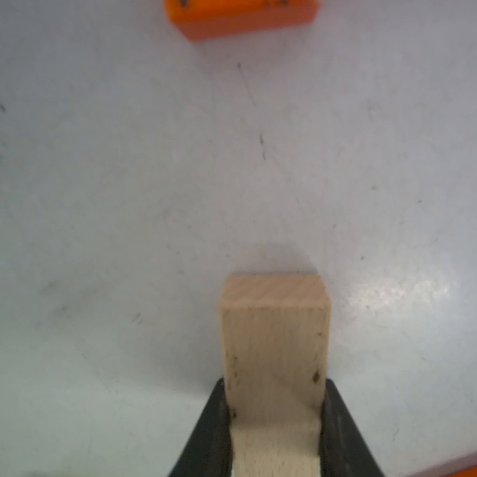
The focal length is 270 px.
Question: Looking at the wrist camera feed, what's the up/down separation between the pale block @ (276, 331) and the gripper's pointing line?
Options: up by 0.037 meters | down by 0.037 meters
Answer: up by 0.037 meters

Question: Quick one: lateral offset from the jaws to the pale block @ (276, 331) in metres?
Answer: right by 0.001 meters

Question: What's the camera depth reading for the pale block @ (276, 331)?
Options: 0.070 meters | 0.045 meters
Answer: 0.070 meters

